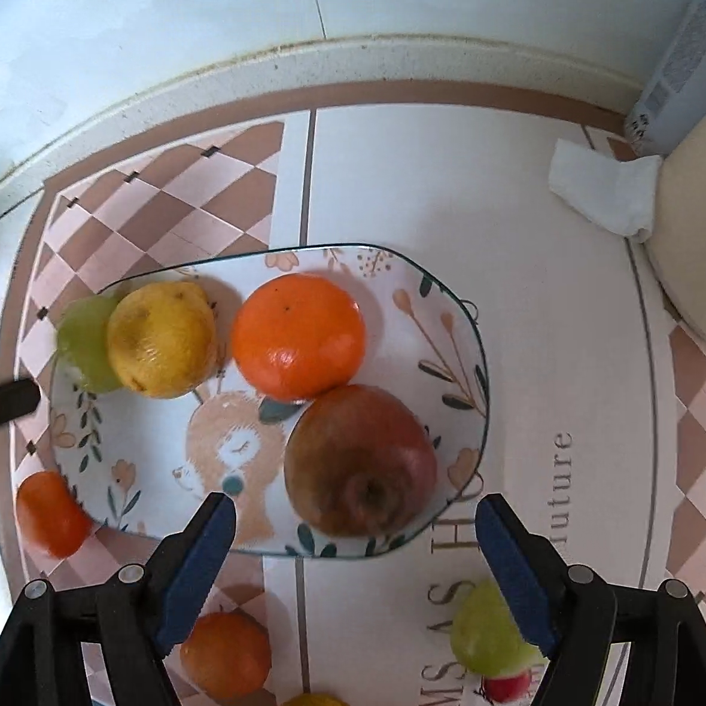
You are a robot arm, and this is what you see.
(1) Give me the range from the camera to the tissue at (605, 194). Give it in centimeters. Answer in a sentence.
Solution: In camera coordinates, the tissue at (605, 194) has a depth of 18.4 cm.
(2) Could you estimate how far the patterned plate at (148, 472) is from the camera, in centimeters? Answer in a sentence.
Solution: The patterned plate at (148, 472) sits 20.3 cm from the camera.
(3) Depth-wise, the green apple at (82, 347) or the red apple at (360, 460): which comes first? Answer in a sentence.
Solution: Measured from the camera, the closer of the green apple at (82, 347) and the red apple at (360, 460) is the red apple.
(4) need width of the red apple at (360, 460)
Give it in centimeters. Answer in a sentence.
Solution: The red apple at (360, 460) has a width of 6.0 cm.
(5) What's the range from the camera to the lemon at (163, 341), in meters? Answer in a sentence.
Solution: Measured from the camera, the lemon at (163, 341) is 0.151 m away.
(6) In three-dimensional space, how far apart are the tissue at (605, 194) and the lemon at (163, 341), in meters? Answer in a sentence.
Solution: The distance of the tissue at (605, 194) from the lemon at (163, 341) is about 0.289 m.
